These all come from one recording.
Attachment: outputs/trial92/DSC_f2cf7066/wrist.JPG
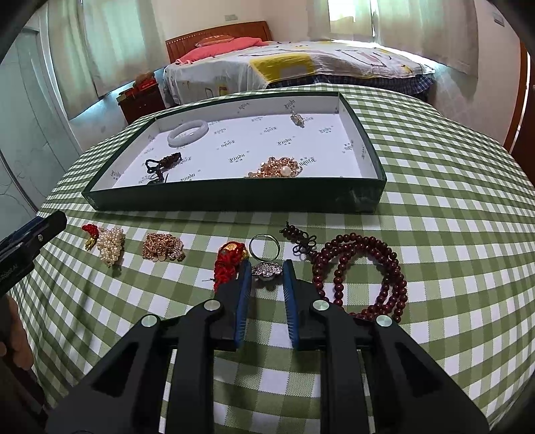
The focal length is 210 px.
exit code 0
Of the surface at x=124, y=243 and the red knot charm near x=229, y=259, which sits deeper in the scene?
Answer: The surface at x=124, y=243.
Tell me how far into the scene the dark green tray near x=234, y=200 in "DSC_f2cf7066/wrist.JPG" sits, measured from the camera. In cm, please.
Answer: 16.2 centimeters.
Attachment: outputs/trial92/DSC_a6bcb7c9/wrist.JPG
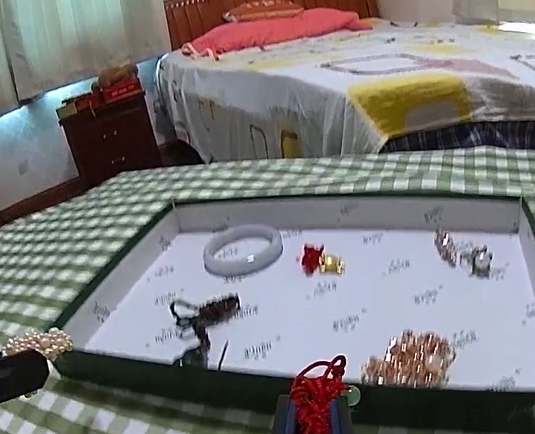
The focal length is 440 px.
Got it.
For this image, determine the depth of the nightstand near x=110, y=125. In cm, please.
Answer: 217.1 centimeters.
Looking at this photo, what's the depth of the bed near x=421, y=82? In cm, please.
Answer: 66.6 centimeters.
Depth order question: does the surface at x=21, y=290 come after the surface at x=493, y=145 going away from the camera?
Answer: No.
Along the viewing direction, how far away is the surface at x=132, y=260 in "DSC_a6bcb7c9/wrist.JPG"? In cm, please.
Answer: 38.1 centimeters.
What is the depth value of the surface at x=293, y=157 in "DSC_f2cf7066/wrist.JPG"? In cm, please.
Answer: 21.2 centimeters.
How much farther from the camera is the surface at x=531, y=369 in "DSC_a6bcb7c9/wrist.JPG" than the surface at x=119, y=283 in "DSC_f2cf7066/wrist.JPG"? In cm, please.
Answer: 7.1 centimeters.
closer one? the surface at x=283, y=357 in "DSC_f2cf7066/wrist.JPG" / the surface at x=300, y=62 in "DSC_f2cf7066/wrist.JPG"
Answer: The surface at x=283, y=357 in "DSC_f2cf7066/wrist.JPG".
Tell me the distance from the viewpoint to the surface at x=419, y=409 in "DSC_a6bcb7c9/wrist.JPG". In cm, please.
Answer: 18.6 centimeters.
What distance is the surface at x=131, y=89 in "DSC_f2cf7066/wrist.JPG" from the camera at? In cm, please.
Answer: 148.0 centimeters.
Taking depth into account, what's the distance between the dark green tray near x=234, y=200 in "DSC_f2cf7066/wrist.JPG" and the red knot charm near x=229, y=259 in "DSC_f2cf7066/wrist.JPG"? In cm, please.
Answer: 5.1 centimeters.
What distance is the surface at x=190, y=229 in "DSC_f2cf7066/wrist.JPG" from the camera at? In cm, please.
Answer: 16.7 centimeters.
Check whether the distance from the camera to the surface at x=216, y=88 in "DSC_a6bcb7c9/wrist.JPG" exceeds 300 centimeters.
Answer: No.
